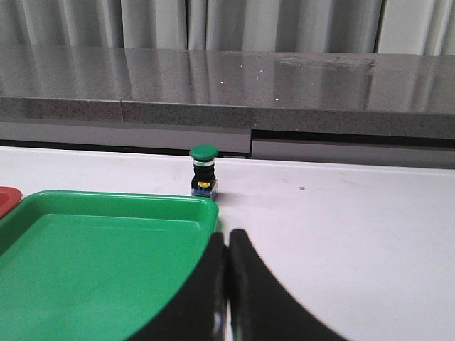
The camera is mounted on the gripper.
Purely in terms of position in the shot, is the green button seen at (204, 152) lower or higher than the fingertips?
higher
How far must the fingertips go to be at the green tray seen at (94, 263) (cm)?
30.5
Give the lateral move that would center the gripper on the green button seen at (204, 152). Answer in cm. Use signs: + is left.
3.0
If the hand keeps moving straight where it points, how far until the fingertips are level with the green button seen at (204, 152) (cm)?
33.5
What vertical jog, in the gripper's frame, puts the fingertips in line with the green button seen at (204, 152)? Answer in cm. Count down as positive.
7.6
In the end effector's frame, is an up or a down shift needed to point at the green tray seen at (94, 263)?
down
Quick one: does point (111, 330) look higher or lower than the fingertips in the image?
lower
